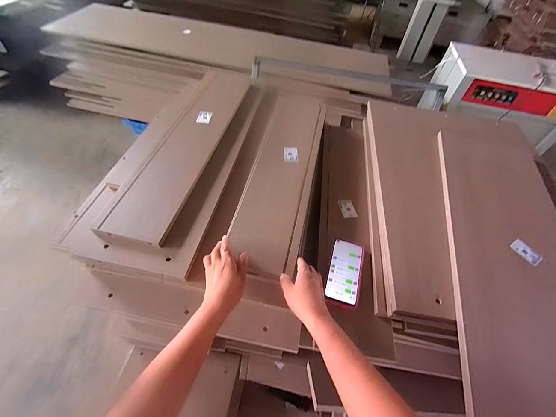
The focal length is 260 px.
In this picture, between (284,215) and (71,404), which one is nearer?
(284,215)

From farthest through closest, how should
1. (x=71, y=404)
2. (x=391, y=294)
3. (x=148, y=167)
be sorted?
1. (x=71, y=404)
2. (x=148, y=167)
3. (x=391, y=294)

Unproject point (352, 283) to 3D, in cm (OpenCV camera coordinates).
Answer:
(16.9, 17.0, 60.0)

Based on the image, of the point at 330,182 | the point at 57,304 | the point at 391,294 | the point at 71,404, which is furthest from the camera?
the point at 57,304

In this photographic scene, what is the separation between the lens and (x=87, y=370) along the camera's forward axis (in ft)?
3.99

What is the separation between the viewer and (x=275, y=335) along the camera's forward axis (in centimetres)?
62.0

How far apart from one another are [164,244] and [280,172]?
34.6 centimetres

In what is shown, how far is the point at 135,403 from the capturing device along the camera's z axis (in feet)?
1.12

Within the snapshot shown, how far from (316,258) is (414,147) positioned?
53.6 cm

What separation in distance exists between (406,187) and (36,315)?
1.84 metres

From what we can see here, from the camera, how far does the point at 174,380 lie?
0.38 metres

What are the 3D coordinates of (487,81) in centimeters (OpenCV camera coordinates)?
(151.8, -92.0, 192.1)

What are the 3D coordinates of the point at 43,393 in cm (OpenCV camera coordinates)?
(-104.0, 82.1, 117.6)

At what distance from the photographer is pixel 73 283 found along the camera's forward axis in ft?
4.82

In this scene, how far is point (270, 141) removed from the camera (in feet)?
2.76

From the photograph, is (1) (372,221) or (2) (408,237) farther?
(1) (372,221)

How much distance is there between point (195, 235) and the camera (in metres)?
0.61

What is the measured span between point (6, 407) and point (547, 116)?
363.1 centimetres

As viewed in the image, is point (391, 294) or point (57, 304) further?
point (57, 304)

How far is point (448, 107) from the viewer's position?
2.04 m

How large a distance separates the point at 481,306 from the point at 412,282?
0.13 metres

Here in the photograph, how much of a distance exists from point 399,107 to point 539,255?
0.65 meters

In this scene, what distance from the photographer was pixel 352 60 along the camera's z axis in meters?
2.04
